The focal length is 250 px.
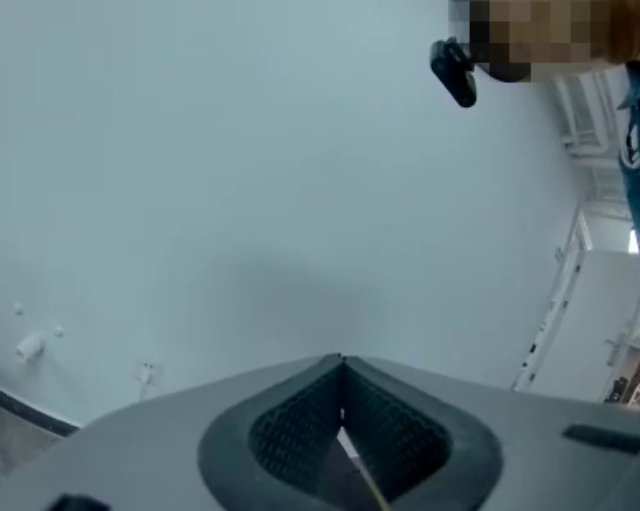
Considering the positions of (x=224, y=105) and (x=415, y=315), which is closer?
(x=224, y=105)

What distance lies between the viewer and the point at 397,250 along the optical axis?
0.810m

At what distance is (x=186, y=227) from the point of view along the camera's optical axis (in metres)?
0.590

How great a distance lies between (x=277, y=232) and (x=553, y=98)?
1890 millimetres

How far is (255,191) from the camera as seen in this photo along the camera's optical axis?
61.6 centimetres

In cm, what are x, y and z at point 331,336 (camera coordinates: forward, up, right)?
(79.8, -26.5, 3.6)

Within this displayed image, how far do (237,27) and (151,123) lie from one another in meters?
0.325

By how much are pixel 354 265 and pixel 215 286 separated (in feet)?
1.336

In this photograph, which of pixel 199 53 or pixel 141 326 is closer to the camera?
pixel 199 53

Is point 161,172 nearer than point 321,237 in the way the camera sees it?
Yes

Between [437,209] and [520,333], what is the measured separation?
1259 mm

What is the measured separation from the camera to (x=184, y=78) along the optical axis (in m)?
0.481

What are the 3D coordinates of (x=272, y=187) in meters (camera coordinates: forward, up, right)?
(0.626, 0.174, -0.125)

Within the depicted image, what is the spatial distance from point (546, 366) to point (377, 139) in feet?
8.583

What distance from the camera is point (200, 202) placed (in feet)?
1.907

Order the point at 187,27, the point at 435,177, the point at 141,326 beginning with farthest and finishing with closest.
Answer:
the point at 435,177, the point at 141,326, the point at 187,27

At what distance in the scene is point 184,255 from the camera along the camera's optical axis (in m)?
0.608

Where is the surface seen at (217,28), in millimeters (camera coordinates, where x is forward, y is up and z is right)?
(462, 557, -270)

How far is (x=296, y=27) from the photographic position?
1.724 ft

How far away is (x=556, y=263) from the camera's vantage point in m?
1.389

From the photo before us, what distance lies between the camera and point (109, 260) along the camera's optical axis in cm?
53.9

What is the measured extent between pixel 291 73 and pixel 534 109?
1375 millimetres

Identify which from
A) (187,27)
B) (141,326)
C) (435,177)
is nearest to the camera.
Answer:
(187,27)
